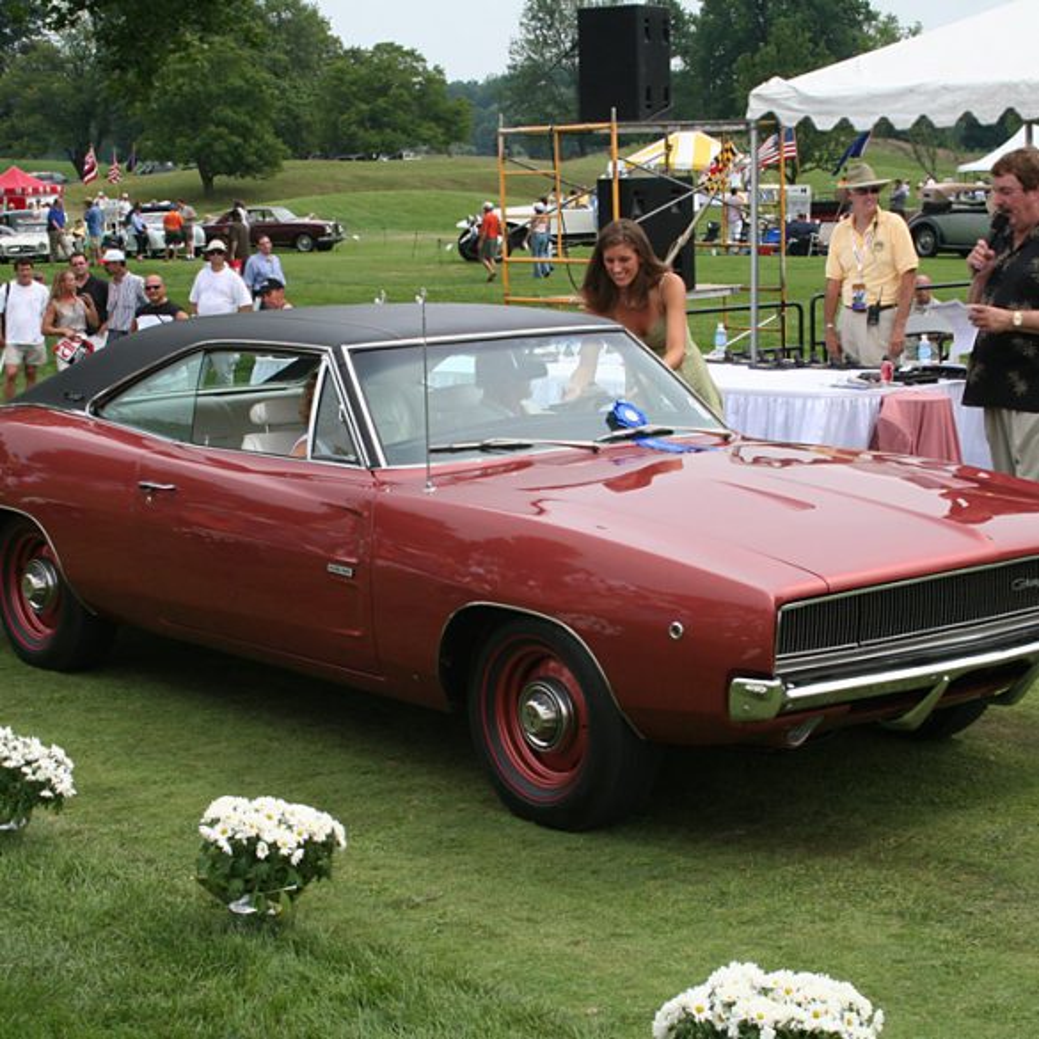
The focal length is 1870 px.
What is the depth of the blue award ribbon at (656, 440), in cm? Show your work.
Endpoints: (617, 400), (701, 451)
Actual size ≈ 33.3 cm
Apparent size = √((701 − 617)² + (451 − 400)²) = 98 px
Depth = focal length × actual size ÷ apparent size = 1870 × 33.3 ÷ 98 = 635.4 cm
